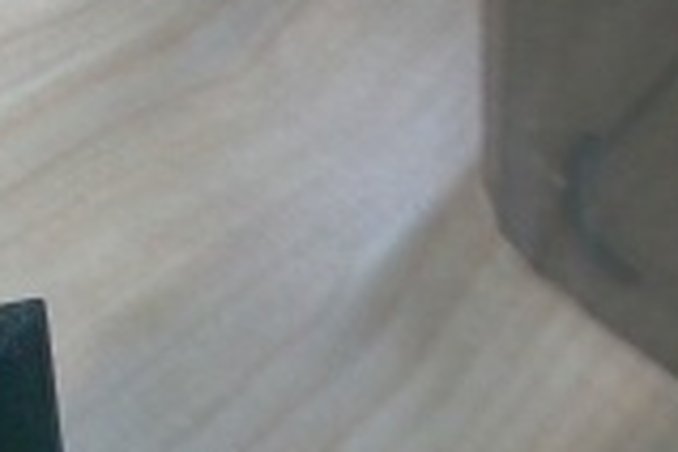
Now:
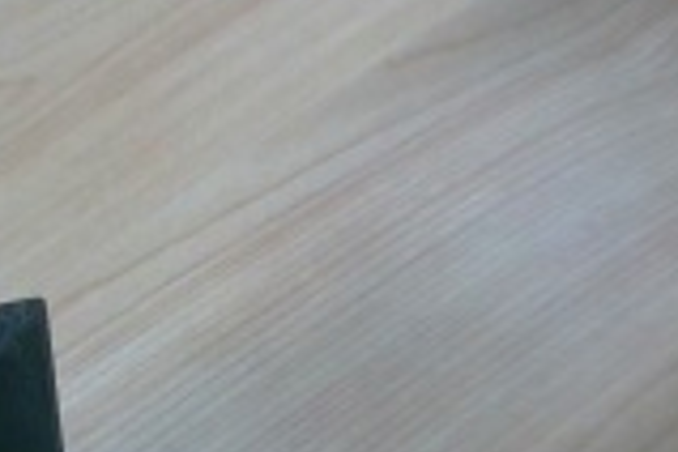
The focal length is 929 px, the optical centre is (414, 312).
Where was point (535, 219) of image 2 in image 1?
[53, 253]
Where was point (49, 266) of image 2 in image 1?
out of view
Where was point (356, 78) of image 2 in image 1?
out of view
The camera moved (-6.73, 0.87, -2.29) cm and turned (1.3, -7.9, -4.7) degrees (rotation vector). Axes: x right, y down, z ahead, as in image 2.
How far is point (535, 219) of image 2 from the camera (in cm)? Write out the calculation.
Match in image 1: (53, 253)
Lens distortion: small
Corrected for the turn = (53, 253) rotated by (-1.3, 7.9, 4.7) degrees = (199, 253)
Parallax in x = 199 - 535 = -336 px
Pixels from centre = 199 - 414 = -215 px
Depth = (focal length * move right - pixels from centre * move ahead) / parallax = (929 * (-6.73) - (-215) * (-2.29)) / (-336) = (-6252.17 - 492.35) / (-336) = -6744.52 / (-336) = 20.1 cm
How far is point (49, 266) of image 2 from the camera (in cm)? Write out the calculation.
Match in image 1: out of view, so can't triangulate
Depth by eye: about 20.2 cm
